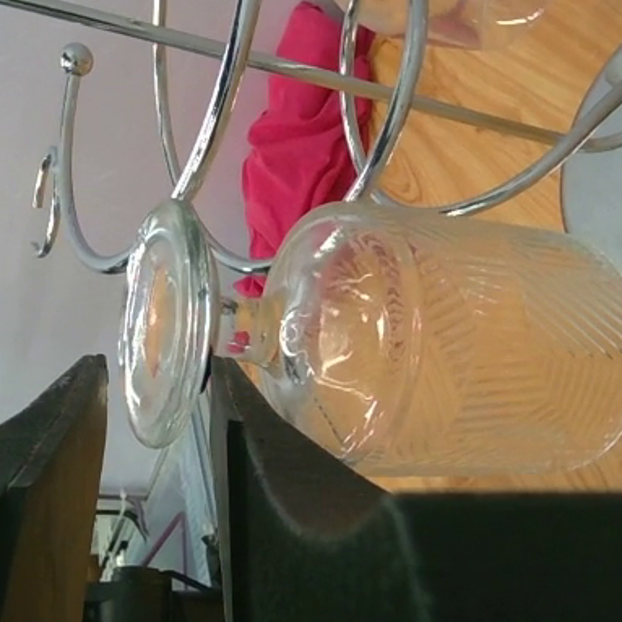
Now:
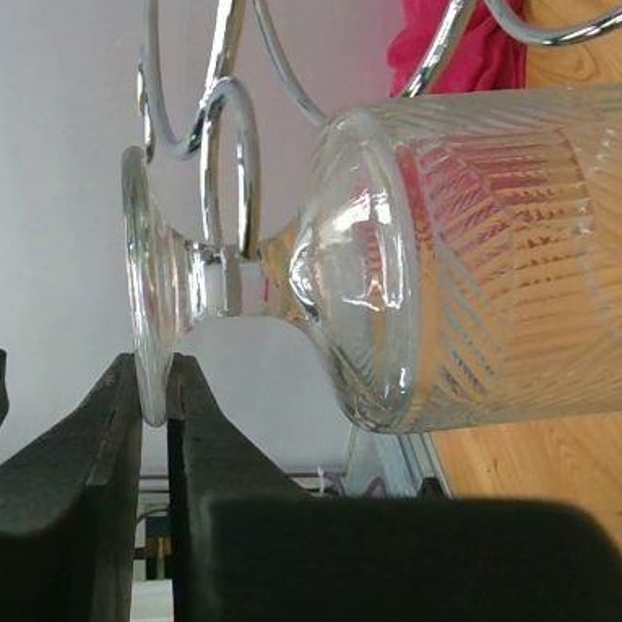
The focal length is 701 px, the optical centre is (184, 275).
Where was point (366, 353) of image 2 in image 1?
moved
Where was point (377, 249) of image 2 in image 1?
moved
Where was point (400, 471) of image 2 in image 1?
[201, 505]
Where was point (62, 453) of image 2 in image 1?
on the gripper
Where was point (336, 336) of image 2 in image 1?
moved
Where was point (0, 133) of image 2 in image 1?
out of view
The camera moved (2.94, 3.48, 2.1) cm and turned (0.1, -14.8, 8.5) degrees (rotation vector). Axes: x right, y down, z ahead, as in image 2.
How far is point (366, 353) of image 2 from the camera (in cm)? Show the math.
In image 1: it moved, so can't triangulate
Estimated depth ≈ 12.2 cm
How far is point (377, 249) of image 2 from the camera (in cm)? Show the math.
In image 1: it moved, so can't triangulate
Estimated depth ≈ 11.9 cm
